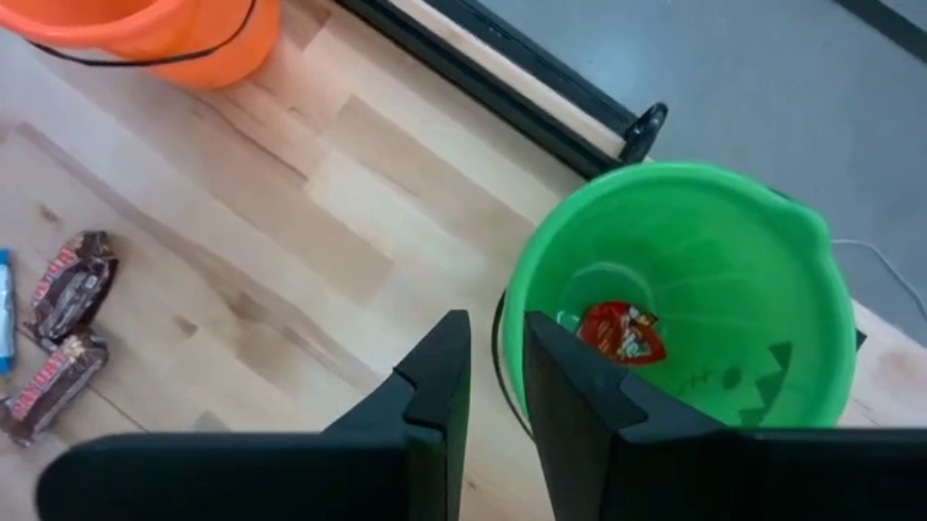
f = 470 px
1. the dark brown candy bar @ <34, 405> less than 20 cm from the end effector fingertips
No.
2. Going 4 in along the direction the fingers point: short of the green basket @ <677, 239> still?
Yes.
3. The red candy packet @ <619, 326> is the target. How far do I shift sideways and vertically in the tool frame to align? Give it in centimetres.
Right by 10 cm / down by 10 cm.
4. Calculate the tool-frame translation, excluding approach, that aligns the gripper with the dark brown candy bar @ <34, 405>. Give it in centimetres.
Left by 33 cm / down by 17 cm.
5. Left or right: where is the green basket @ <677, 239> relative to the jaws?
Right.
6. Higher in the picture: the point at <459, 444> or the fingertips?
The fingertips.
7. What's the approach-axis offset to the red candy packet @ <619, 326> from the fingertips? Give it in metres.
0.19 m.
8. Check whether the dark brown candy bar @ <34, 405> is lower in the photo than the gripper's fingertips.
Yes.
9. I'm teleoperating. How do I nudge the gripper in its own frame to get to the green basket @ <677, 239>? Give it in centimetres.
Right by 13 cm / down by 4 cm / forward by 19 cm.
